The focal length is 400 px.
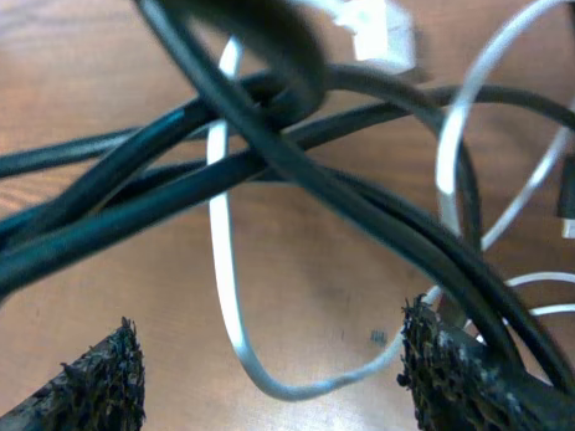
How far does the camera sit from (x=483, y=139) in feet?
0.77

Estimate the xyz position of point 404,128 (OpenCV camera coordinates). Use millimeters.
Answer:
(72, -54, 254)

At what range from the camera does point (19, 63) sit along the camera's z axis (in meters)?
0.44

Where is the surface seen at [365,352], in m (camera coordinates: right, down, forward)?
(0.042, 0.074, 0.222)

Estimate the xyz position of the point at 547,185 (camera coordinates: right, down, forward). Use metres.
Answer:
(0.134, -0.016, 0.216)

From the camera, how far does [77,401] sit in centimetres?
6.7

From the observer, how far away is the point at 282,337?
0.24m

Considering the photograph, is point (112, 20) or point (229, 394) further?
point (112, 20)

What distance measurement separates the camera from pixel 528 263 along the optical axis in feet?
0.68

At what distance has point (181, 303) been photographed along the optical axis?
27.1cm

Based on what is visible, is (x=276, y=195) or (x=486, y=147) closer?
(x=486, y=147)

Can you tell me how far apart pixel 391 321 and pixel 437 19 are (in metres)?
0.20

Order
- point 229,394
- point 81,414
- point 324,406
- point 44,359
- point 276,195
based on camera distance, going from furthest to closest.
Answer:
point 44,359
point 276,195
point 229,394
point 324,406
point 81,414

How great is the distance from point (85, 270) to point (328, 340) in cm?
20.3

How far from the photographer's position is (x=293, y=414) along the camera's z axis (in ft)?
0.74

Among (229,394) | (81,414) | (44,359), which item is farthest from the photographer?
(44,359)

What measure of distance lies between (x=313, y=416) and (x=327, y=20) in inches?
10.57

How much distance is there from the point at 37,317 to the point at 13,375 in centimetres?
4.8

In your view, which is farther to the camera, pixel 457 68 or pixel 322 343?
pixel 457 68

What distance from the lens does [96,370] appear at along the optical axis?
0.07 meters

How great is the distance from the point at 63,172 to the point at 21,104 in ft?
0.43

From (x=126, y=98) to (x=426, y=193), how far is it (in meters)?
0.27

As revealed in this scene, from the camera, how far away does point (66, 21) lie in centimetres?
43.5
